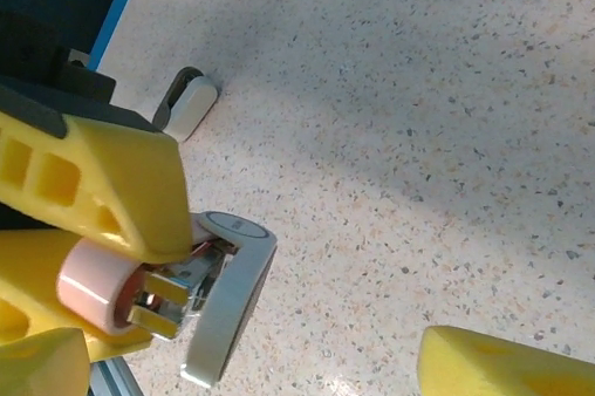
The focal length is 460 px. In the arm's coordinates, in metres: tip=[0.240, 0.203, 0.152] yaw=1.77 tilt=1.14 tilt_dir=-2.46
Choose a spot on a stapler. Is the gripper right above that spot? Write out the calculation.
Stapler: pixel (221, 298)
Where the gripper would land: (505, 378)
Offset right in the image ≈ -0.010 m
Offset up in the image ≈ 0.011 m
Image right, in the arm's axes = (cos(yaw), sin(yaw)) = (cos(1.77), sin(1.77)) = (-0.198, 0.980)
Image up, in the arm's axes = (-sin(yaw), cos(yaw)) = (-0.980, -0.198)
Move = offset right × image right + offset up × image up = -0.010 × (-0.198, 0.980) + 0.011 × (-0.980, -0.198) = (-0.009, -0.012) m
Target = tip + move = (0.240, 0.203) + (-0.009, -0.012) = (0.231, 0.191) m
Length of the move = √((-0.009)² + (-0.012)²) = 0.015 m
Lined up (within 0.02 m)? 0.015 < 0.02, so yes
